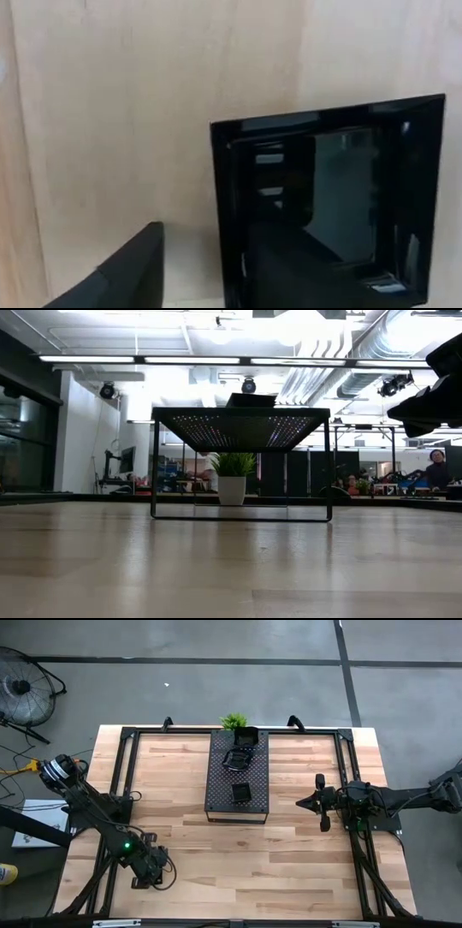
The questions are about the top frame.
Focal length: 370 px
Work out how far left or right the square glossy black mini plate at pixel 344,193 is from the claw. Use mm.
It comes to 38 mm right.
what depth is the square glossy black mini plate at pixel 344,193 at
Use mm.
105 mm or so.
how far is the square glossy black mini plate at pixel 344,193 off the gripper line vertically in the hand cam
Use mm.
16 mm up in the tool frame.
